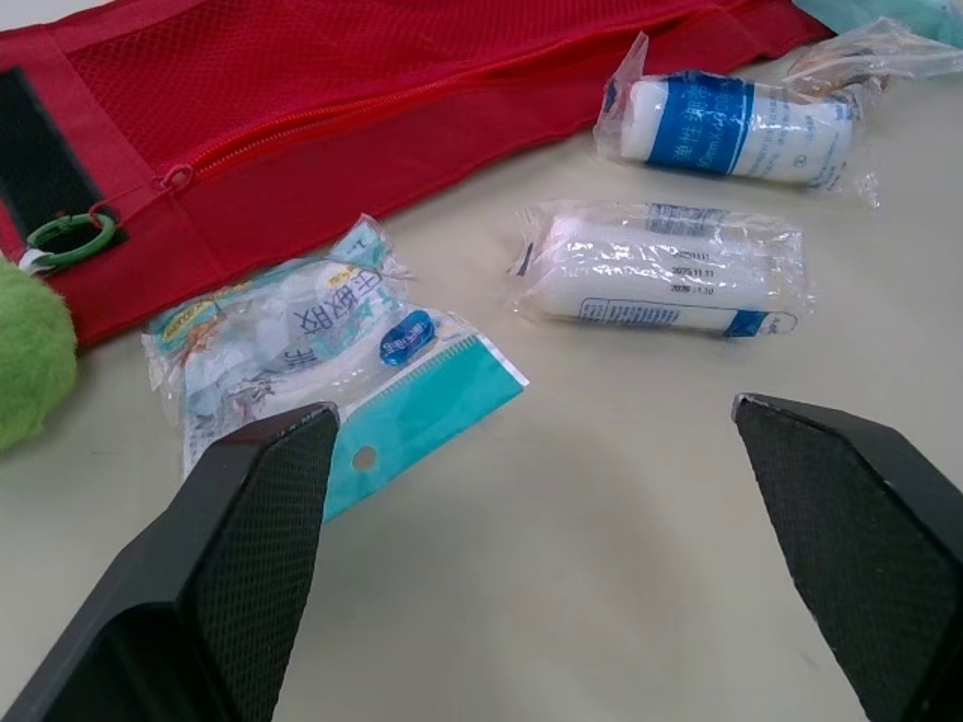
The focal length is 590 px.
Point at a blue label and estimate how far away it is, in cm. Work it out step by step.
Location: (707, 116)
Edges: (695, 167), (712, 76)
Size in the image = sqrt((712 - 695)**2 + (167 - 76)**2) = 93 px
True size ~ 3.3 cm
Depth = focal length * true size / size in the image = 590 * 3.3 / 93 = 20.9 cm
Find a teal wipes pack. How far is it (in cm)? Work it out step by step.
Location: (319, 330)
Edges: (184, 455), (422, 308)
Size in the image = sqrt((422 - 184)**2 + (455 - 308)**2) = 280 px
True size ~ 6.5 cm
Depth = focal length * true size / size in the image = 590 * 6.5 / 280 = 13.7 cm
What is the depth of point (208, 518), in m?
0.06
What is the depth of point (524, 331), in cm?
17.0
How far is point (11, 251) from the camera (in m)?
0.17
